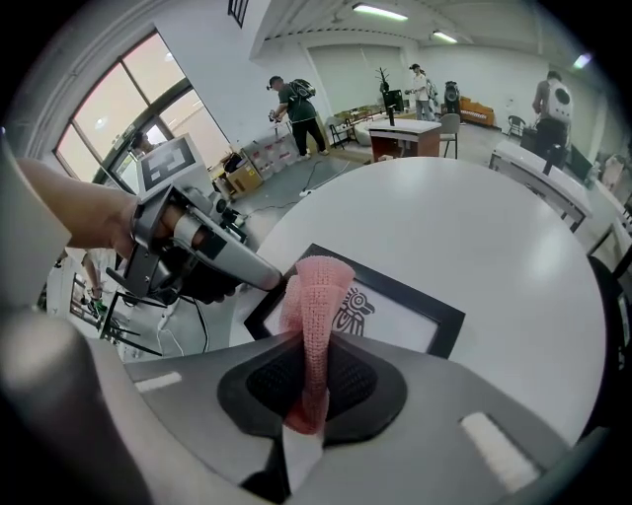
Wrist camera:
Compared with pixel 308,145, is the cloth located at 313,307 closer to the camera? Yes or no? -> Yes.
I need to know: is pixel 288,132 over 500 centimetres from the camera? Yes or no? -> No.
